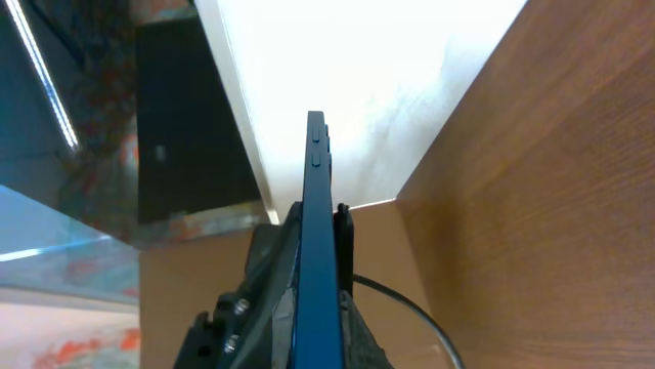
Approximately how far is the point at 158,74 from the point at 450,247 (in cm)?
109.4

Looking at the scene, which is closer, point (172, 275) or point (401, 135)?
point (401, 135)

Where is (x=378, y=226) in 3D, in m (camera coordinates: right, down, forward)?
(0.159, 0.125, 0.990)

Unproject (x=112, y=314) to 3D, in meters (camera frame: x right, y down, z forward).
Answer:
(-0.932, 0.570, 1.443)

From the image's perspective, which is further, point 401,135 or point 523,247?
point 401,135

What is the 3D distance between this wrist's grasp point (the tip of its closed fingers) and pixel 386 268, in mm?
884

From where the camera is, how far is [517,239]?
19.71 inches

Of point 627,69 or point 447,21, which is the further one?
point 447,21

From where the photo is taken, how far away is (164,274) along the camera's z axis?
869 millimetres

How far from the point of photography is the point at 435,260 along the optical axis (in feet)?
2.653

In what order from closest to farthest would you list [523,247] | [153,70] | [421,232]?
[523,247] → [421,232] → [153,70]

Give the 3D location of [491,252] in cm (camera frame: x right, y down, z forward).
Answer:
(28.9, 11.9, 57.2)

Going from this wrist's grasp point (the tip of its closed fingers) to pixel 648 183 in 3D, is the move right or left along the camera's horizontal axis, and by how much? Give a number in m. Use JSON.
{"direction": "right", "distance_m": 0.303}

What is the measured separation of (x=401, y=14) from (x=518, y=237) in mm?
363

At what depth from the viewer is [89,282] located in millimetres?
1164

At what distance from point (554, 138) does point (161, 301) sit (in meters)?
0.898

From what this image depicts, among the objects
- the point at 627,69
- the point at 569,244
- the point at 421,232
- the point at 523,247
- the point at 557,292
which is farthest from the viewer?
the point at 421,232

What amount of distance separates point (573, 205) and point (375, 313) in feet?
1.906

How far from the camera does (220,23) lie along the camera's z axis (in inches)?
13.52

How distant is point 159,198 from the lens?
988mm

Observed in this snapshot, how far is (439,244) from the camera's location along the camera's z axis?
77.3 centimetres

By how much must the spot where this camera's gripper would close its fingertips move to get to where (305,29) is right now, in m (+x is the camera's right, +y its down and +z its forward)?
(-0.022, -0.212, 0.284)

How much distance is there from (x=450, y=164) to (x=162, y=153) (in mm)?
850

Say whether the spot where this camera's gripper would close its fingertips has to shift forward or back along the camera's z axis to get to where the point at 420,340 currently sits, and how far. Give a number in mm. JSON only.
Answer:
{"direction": "back", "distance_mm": 32}

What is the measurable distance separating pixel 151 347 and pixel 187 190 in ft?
1.402

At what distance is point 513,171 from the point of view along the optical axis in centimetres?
48.5

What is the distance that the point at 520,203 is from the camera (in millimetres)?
482
